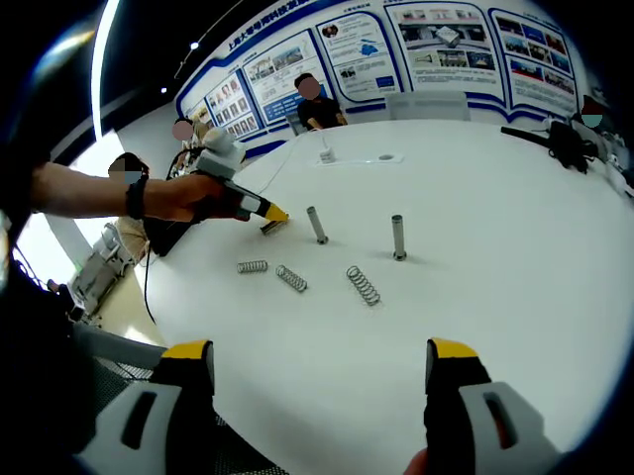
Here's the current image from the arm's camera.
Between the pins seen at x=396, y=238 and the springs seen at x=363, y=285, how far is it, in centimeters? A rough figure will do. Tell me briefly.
Roughly 6 cm.
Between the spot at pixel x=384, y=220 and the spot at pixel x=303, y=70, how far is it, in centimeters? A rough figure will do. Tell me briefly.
Roughly 247 cm.
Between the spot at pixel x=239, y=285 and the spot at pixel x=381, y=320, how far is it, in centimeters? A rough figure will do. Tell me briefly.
Roughly 21 cm.
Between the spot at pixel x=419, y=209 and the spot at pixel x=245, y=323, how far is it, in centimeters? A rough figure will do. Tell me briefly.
Roughly 30 cm.
